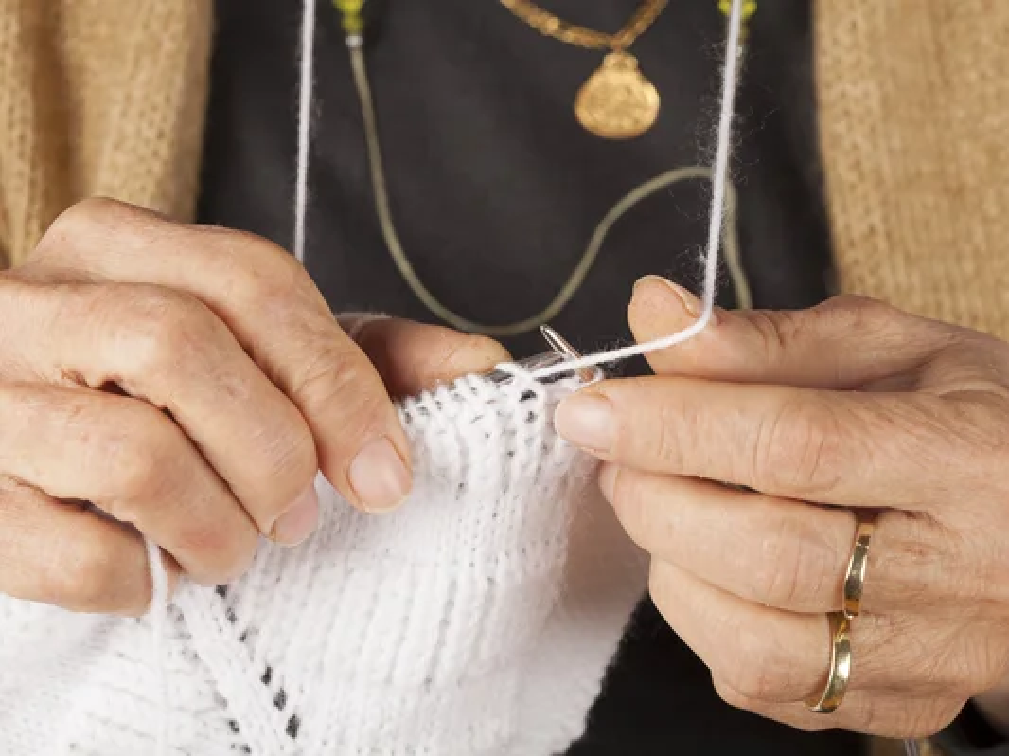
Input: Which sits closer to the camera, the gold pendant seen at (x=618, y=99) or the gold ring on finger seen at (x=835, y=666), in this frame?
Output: gold ring on finger
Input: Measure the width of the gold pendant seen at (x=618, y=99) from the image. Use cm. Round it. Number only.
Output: 2
